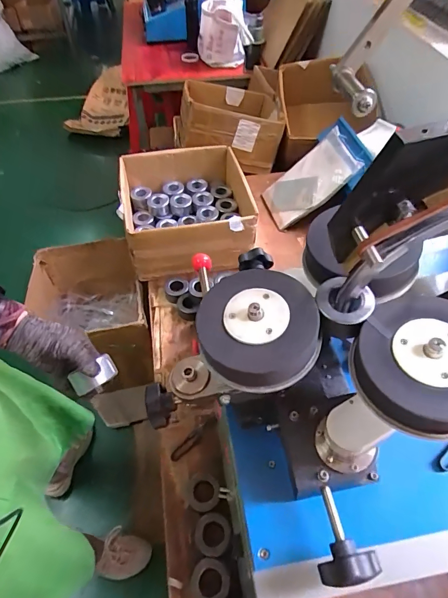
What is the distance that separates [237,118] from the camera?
1.091m

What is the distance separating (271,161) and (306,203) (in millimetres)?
246

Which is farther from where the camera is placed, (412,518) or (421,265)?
(421,265)

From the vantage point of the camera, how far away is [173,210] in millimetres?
1050

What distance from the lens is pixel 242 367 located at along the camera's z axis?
0.368 m

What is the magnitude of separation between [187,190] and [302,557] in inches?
35.63

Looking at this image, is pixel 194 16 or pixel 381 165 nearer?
pixel 381 165

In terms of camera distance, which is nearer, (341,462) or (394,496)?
(341,462)

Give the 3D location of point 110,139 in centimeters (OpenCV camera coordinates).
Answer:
(-76.0, -107.0, 248.8)

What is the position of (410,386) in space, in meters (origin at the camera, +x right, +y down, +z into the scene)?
(0.173, 0.081, 0.344)

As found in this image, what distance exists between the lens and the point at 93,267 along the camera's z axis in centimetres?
111.2

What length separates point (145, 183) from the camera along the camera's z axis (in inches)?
42.62

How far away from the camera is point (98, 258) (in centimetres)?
110.4

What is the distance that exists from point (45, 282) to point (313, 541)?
3.072 ft

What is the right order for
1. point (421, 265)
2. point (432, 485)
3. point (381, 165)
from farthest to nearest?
point (421, 265) → point (432, 485) → point (381, 165)

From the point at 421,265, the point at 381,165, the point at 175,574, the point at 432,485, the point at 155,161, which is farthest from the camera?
the point at 155,161

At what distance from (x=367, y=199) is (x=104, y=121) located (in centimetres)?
256.4

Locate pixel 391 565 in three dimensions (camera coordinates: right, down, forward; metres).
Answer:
(0.200, 0.319, 0.445)

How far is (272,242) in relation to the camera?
3.658 ft

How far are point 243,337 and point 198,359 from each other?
0.423ft

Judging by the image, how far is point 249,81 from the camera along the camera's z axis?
61.11 inches

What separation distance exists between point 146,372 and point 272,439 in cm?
63.8

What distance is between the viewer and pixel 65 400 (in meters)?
0.782
